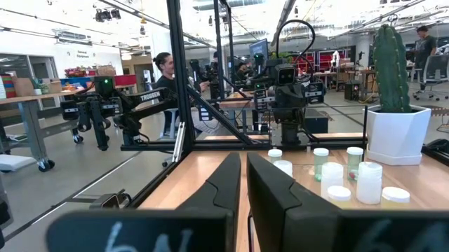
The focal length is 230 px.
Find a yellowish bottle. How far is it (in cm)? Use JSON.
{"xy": [395, 200], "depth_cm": 27.3}
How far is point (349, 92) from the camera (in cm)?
535.8
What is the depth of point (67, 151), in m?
3.764
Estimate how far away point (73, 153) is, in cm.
369.1
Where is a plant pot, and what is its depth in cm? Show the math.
Pixel: (396, 130)
Endpoints: (397, 165), (398, 113)
Size in pixels = sqrt((398 - 397)^2 + (165 - 113)^2) = 52 px
Real size ≈ 13.6 cm
Distance = focal length * real size / size in pixels = 230 * 13.6 / 52 = 60.2 cm
